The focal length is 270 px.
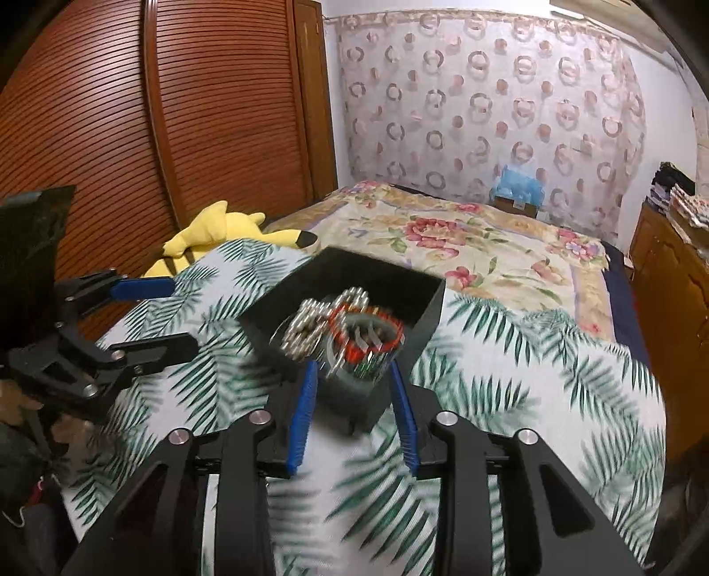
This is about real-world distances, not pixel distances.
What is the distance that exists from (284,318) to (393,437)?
14.8cm

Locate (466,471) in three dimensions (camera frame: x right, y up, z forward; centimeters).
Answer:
(2.9, -4.4, 5.5)

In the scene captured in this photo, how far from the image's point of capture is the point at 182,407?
0.206 meters

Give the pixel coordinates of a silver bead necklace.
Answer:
(306, 328)

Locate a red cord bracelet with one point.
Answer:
(372, 346)

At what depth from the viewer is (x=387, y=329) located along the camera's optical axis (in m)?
0.239

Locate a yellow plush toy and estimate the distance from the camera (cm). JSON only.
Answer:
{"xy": [213, 231], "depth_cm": 63.6}

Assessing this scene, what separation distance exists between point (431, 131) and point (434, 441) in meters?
2.090

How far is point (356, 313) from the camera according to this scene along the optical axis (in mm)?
240

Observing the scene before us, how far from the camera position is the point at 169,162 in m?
0.688

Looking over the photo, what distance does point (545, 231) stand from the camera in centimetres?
98.2

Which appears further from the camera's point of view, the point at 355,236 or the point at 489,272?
the point at 355,236

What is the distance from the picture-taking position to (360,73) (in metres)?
1.600

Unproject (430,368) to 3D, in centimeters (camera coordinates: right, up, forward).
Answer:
(6.7, -5.9, 22.3)

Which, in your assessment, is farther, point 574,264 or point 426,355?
point 574,264

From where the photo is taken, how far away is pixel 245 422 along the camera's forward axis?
0.074m

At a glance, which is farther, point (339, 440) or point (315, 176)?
point (315, 176)

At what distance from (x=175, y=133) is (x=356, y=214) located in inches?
32.84

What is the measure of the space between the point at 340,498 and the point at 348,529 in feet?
0.079

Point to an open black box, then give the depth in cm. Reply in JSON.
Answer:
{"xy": [426, 319], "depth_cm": 20.4}

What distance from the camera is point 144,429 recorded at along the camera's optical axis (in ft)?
0.603
